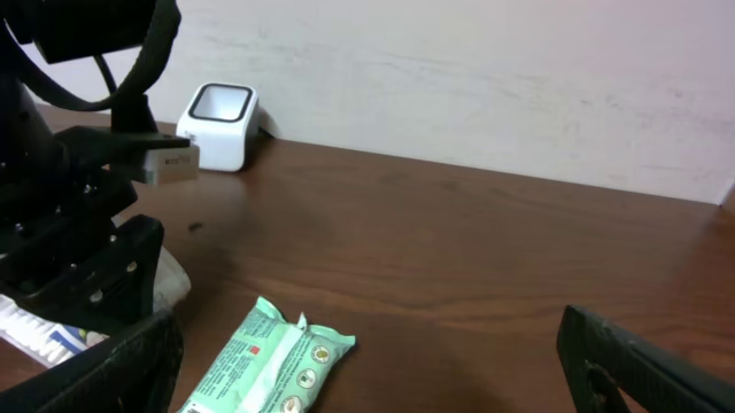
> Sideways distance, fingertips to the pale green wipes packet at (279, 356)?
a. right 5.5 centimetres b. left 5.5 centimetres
b
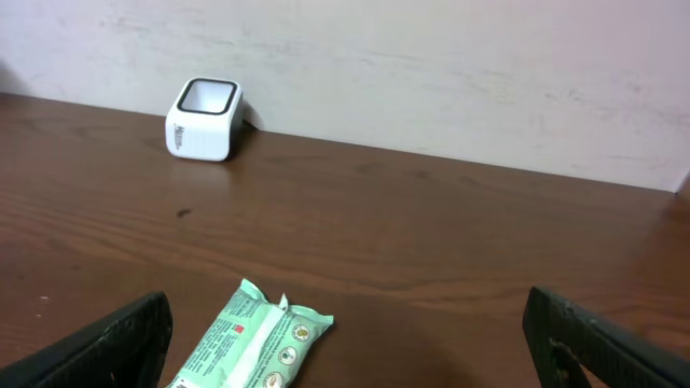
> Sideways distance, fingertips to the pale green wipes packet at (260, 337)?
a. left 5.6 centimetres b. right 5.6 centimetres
a
